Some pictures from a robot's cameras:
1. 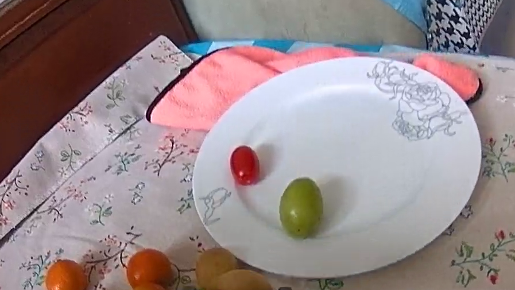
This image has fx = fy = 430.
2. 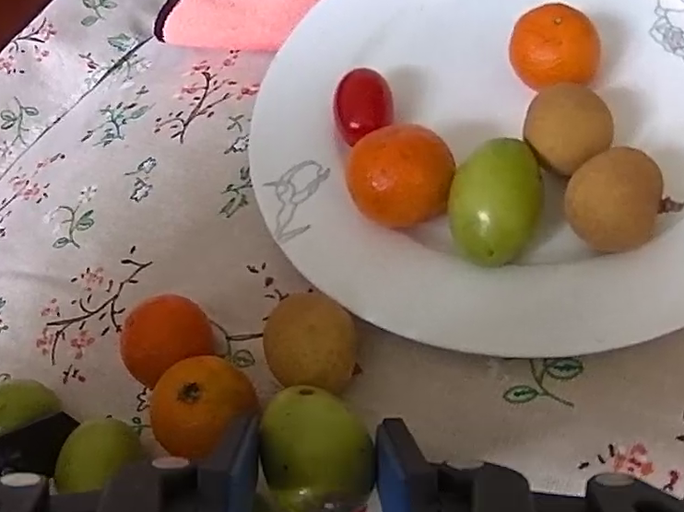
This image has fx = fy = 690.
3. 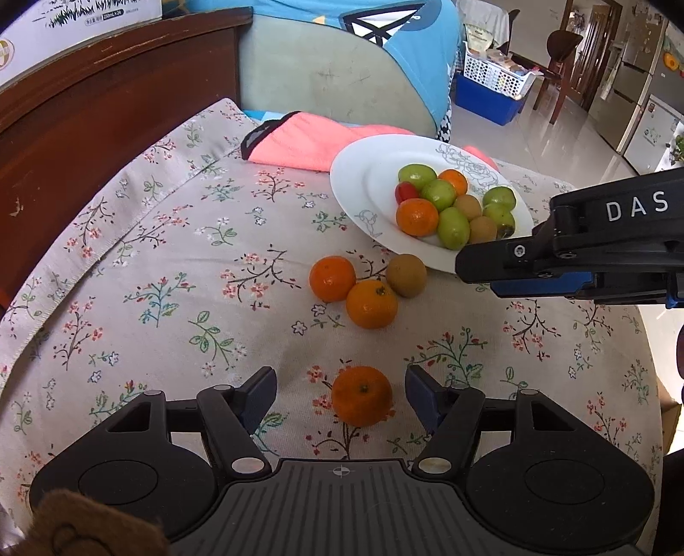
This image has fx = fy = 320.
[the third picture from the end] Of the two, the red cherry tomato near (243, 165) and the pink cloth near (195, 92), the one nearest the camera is the red cherry tomato.
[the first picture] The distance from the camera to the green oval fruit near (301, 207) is 24.6 cm.
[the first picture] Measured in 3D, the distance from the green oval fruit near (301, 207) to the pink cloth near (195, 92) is 19.0 cm.
